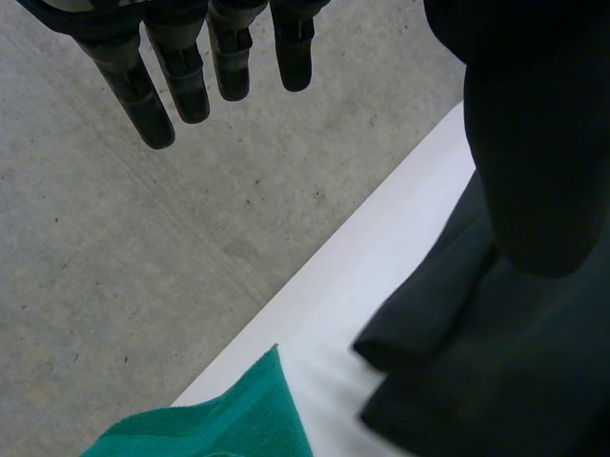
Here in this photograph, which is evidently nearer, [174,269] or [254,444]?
[254,444]

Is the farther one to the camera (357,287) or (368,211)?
(368,211)

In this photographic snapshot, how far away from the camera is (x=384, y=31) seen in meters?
0.802

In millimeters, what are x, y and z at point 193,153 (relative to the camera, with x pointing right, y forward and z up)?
(-188, 622, 130)

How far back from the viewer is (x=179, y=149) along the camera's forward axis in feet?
2.014

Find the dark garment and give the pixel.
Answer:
(496, 381)

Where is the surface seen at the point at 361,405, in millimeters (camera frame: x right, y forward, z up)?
(42, 283, -132)

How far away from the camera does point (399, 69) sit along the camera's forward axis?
811mm

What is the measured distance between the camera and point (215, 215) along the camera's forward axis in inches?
24.81

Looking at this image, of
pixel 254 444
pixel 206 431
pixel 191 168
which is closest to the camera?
pixel 254 444

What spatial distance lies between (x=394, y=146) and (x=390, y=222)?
0.303m

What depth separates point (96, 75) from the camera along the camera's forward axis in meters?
0.572

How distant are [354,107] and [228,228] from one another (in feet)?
1.176

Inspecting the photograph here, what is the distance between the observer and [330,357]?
1.195ft

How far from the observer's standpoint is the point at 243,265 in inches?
25.32

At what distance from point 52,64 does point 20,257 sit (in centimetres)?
28.8

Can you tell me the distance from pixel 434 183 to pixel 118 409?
0.576 metres

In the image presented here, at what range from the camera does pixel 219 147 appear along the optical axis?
64.1cm
